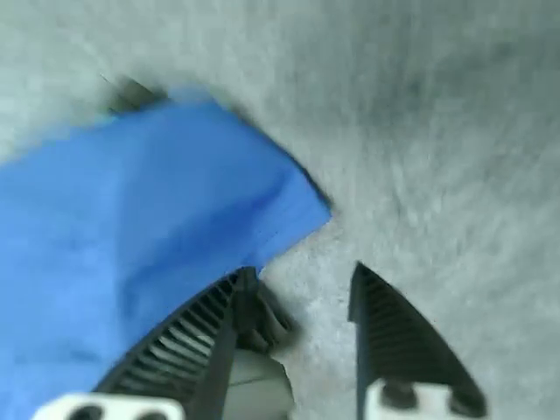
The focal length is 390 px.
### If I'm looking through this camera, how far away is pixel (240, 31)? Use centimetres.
19.1 centimetres, roughly.

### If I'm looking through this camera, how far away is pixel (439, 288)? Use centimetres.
19.5 centimetres, roughly.

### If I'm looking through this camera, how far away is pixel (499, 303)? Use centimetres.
19.0 centimetres, roughly.

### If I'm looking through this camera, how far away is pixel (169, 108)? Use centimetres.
19.8 centimetres, roughly.

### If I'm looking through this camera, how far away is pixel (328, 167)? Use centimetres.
19.4 centimetres, roughly.

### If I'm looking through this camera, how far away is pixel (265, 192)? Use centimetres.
20.0 centimetres, roughly.

